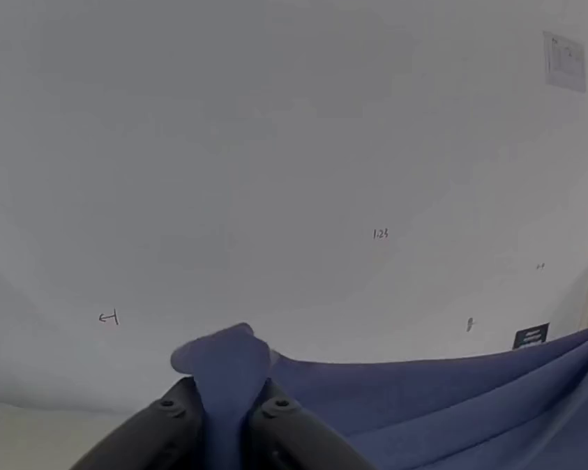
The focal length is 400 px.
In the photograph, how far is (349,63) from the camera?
0.830 metres

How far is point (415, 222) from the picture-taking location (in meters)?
0.968

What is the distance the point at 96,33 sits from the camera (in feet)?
2.222

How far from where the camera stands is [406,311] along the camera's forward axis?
102.5cm

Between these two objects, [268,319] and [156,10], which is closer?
[156,10]

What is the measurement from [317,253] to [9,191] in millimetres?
717

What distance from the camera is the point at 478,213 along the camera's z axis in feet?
3.337

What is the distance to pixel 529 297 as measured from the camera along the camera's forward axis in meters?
1.151

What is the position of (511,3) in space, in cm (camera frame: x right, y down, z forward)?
(65.2, -63.6, 90.7)

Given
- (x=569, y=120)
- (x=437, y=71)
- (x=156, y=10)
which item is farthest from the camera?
(x=569, y=120)

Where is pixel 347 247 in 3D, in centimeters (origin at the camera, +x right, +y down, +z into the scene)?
(12.7, 2.9, 93.4)

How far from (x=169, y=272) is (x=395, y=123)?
0.622 metres

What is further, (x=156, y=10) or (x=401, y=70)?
(x=401, y=70)

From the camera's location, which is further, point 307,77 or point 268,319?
point 268,319

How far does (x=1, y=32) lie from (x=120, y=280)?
63.0 centimetres

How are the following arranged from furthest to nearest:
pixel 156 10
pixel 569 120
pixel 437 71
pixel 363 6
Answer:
1. pixel 569 120
2. pixel 437 71
3. pixel 363 6
4. pixel 156 10

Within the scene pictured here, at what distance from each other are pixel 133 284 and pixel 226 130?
1.314ft

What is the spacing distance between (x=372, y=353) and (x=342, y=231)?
1.166 ft

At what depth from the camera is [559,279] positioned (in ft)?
3.856

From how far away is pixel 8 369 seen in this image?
0.802m

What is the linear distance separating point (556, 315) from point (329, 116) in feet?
3.558

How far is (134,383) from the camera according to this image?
2.915ft

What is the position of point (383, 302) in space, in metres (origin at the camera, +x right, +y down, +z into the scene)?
(0.232, 0.172, 0.999)
